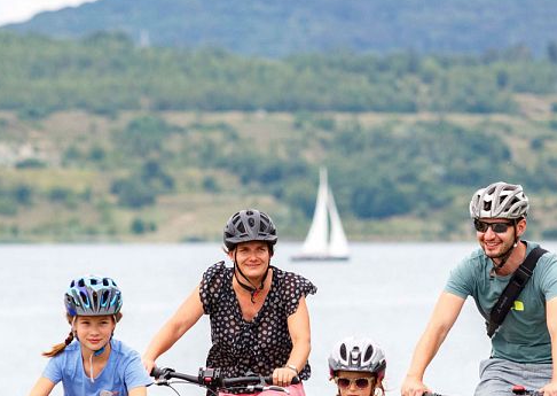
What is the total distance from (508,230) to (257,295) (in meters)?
1.45

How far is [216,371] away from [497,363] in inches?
55.6

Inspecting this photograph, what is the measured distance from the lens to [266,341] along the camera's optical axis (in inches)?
766

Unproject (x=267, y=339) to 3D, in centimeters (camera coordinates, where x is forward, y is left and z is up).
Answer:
(1944, 5, -70)

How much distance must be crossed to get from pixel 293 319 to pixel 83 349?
6.13 ft

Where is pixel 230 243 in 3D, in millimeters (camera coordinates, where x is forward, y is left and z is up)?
(19271, 233, -224)

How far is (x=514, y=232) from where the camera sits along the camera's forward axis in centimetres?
1889

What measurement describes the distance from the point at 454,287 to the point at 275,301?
1001 mm

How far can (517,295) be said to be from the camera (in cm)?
1920

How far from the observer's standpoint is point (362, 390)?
17543 mm

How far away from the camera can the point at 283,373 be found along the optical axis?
18.7 m

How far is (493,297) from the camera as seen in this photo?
19325mm

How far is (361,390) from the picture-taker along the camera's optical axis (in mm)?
17543

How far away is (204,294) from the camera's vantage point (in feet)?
64.3

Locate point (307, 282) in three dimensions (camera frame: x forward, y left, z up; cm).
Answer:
(1981, -15, -43)

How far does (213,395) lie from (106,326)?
1659 millimetres

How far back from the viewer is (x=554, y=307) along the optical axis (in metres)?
18.7
